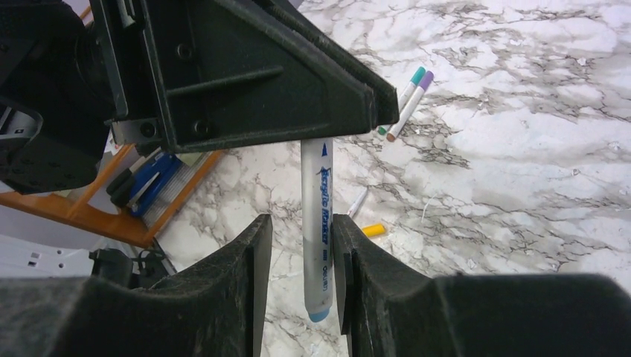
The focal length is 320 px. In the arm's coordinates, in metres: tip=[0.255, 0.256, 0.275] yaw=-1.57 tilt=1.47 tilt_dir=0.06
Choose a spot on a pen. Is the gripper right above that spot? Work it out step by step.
Pen: at (318, 208)
Going straight down, the gripper lands at: (424, 315)
Offset right in the image ≈ 0.014 m (measured parallel to the ground, though from here the point appears left of the landing spot)
Offset up in the image ≈ -0.003 m
Image right, in the arm's axes = (cos(yaw), sin(yaw)) = (cos(-1.57), sin(-1.57)) = (0.001, -1.000)
Image up, in the arm's axes = (-sin(yaw), cos(yaw)) = (1.000, 0.001)
Move = offset right × image right + offset up × image up = 0.014 × (0.001, -1.000) + (-0.003) × (1.000, 0.001) = (-0.003, -0.014) m
Goal = tip + move = (0.255, 0.256) + (-0.003, -0.014) = (0.252, 0.242) m
Length of the move = √((-0.003)² + (-0.014)²) = 0.014 m
Lined up (within 0.02 m)? 0.014 < 0.02, so yes
